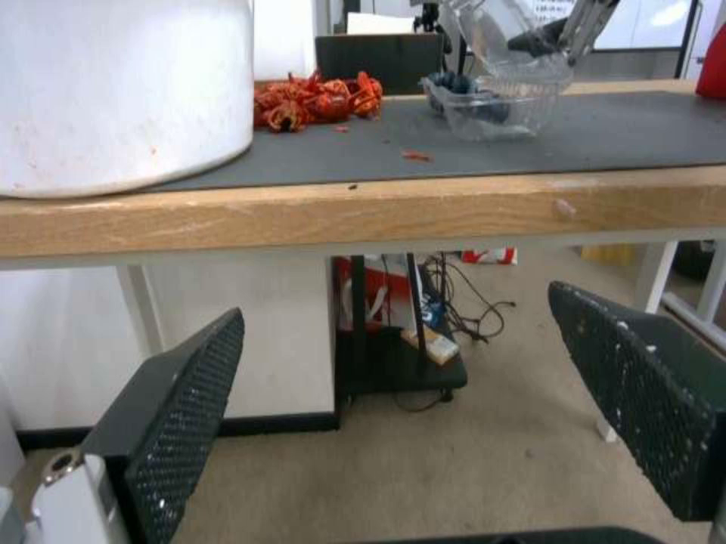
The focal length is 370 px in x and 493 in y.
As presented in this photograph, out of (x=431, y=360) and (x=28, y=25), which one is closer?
(x=28, y=25)

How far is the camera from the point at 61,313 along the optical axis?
1021mm

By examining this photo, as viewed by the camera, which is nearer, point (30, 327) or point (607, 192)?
point (607, 192)

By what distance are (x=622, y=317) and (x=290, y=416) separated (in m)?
1.123

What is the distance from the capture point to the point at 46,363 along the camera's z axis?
1076 millimetres

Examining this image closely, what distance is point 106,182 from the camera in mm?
213

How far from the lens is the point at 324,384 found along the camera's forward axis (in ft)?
3.586

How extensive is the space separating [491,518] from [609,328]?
99.2cm

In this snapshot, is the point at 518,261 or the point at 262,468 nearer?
the point at 262,468

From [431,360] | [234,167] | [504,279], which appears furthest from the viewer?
[504,279]

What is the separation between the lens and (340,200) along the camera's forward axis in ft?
0.698

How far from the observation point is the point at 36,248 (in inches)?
8.66

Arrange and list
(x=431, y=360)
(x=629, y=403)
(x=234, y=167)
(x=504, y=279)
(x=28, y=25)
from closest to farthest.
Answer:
1. (x=629, y=403)
2. (x=28, y=25)
3. (x=234, y=167)
4. (x=431, y=360)
5. (x=504, y=279)

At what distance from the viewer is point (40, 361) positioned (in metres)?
1.074

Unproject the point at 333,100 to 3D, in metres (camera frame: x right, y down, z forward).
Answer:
(-0.031, -0.142, 0.400)

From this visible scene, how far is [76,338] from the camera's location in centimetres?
104.9

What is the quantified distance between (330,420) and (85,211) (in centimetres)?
99.2

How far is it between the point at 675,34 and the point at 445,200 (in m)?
3.328

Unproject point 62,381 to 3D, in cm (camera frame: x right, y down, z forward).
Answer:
(-90.6, 24.4, 110.0)

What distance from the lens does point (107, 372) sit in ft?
3.562

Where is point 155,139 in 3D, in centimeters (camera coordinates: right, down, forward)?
(-12.3, -6.1, 21.8)

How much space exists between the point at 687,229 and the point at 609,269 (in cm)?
198.5

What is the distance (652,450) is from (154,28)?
247 millimetres
